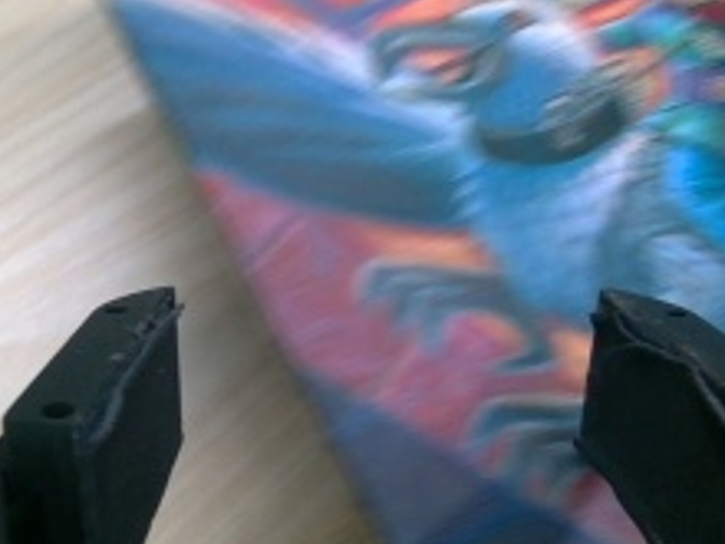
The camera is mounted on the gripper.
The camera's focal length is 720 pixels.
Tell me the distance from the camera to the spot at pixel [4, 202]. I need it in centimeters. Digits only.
18.3
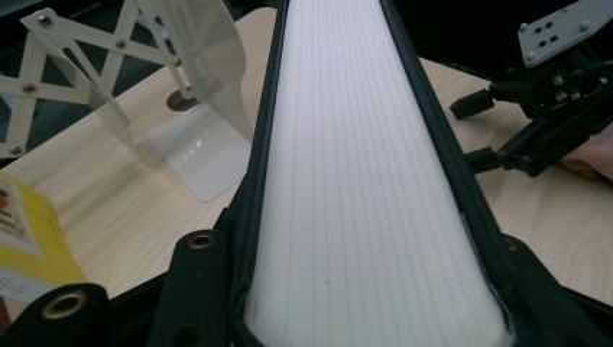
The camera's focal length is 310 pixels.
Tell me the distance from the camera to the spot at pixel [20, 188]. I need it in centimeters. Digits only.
29.1
